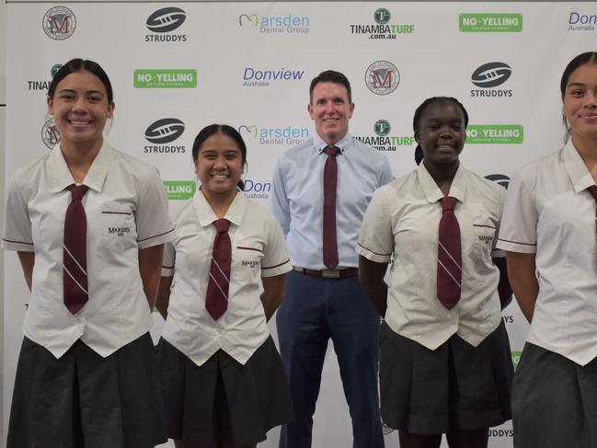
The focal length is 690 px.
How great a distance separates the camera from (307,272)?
10.9 feet

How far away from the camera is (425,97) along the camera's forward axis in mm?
3920

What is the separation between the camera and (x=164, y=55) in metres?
3.94

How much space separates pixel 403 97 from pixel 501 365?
186 centimetres

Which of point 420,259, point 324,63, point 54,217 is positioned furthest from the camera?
point 324,63

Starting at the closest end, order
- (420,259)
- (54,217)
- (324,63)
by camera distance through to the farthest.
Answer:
(54,217) → (420,259) → (324,63)

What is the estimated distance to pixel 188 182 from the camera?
3.97 metres

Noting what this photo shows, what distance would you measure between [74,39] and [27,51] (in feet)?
0.93

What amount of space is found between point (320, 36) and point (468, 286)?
6.42 ft

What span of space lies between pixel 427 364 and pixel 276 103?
1971 mm

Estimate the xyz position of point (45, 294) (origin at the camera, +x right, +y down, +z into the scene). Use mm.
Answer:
(-780, 218, 2117)

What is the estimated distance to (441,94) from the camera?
393 cm

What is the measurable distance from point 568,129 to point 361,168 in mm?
1361

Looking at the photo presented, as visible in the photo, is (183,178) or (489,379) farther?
(183,178)

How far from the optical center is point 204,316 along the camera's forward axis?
2596mm

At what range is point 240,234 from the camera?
8.94ft

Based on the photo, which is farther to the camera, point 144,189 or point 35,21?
point 35,21

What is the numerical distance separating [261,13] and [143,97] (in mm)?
834

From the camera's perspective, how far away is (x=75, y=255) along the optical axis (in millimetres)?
2092

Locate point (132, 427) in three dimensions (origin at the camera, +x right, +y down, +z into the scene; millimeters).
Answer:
(-521, 639, 2158)

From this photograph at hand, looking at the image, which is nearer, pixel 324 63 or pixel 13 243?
pixel 13 243

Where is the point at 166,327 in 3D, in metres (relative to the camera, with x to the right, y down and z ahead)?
(-0.51, 0.40, 2.67)

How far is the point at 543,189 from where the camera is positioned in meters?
2.06
